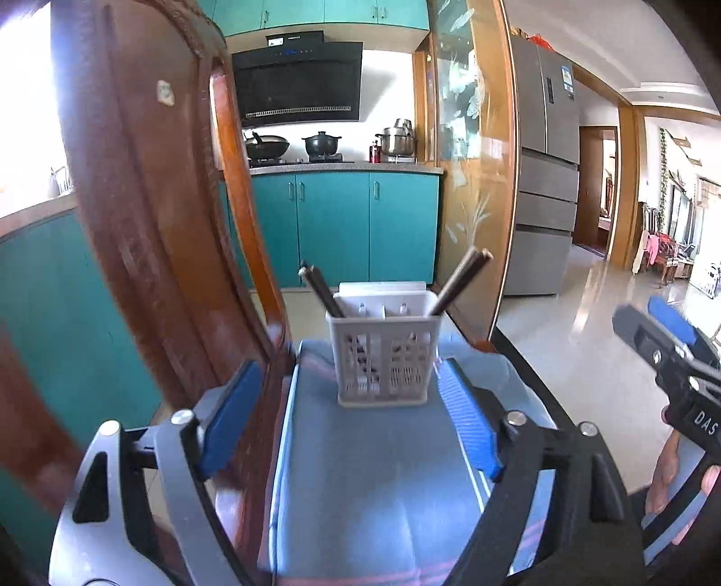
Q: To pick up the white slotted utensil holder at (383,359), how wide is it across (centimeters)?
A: About 13.4 cm across.
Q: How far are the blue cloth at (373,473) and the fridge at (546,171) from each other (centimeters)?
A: It comes to 193.8 cm.
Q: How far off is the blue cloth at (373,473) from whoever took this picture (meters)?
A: I'd estimate 0.276 m.
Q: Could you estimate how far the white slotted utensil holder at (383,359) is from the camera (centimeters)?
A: I'd estimate 35.2 cm.
